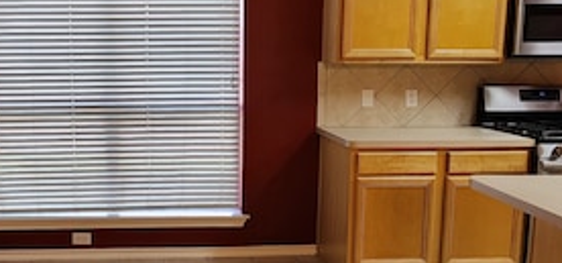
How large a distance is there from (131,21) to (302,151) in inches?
55.4

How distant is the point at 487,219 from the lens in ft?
10.7

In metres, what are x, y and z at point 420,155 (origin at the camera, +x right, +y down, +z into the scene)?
(0.73, 0.13, 3.13)

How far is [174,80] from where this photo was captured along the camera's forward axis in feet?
10.6

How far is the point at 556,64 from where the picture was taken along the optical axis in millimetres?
3793

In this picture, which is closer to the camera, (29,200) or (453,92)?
(29,200)

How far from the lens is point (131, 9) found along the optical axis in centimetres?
307

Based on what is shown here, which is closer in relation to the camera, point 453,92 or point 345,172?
point 345,172

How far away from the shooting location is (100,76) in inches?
122

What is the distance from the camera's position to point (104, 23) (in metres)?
3.04

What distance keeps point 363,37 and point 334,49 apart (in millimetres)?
171

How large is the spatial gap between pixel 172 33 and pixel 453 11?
164 cm

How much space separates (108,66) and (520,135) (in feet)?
8.04

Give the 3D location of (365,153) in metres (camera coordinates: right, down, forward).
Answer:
(0.43, 0.12, 3.05)

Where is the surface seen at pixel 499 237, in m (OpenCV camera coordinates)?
(1.18, 0.60, 3.31)

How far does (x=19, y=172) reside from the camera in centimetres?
306

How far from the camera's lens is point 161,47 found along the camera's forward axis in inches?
125

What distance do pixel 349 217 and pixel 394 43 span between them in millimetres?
1044

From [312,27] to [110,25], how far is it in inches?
50.7

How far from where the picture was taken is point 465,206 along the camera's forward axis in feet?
10.6
